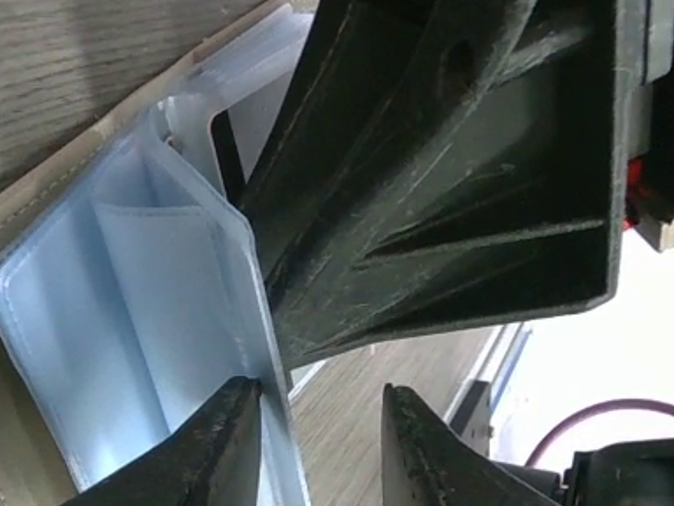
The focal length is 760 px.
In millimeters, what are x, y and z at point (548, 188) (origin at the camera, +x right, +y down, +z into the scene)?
(41, -12, 150)

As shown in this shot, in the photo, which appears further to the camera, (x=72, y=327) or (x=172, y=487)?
(x=72, y=327)

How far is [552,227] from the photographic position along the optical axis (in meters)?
0.146

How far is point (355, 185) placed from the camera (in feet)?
0.465

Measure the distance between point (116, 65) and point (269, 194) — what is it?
0.135 ft

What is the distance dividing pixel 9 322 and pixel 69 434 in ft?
0.084

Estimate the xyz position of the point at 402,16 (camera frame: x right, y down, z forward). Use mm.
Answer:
(13, -45, 150)

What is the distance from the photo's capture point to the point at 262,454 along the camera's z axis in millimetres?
150

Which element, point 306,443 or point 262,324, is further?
point 306,443

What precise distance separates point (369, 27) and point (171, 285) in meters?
0.063

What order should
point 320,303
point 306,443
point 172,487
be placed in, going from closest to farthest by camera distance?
1. point 172,487
2. point 320,303
3. point 306,443

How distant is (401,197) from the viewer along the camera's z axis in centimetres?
13.7

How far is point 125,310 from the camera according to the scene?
0.477 feet

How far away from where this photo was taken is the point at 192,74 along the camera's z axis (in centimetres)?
17.9

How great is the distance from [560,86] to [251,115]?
7.6cm

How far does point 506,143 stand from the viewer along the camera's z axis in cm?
14.3

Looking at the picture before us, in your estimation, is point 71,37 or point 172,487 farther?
point 71,37

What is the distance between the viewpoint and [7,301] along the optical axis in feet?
0.392

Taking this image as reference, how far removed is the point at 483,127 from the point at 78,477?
0.324 feet

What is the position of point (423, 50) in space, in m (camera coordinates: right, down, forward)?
(0.014, -0.033, 0.128)

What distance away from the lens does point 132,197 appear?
0.477ft

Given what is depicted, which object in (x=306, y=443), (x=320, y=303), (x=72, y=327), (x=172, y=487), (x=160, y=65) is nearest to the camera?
(x=172, y=487)

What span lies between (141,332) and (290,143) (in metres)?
0.050
